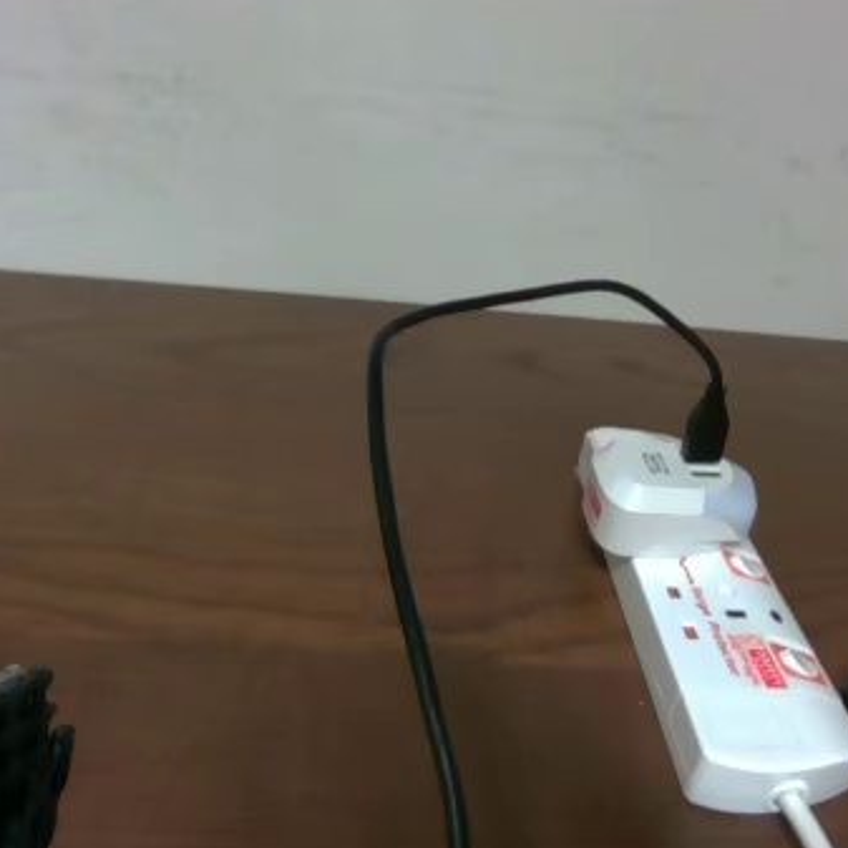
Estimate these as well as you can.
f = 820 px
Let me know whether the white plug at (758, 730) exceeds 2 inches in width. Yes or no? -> Yes.
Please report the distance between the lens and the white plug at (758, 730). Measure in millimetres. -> 269
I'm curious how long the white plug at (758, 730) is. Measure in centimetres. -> 15.8
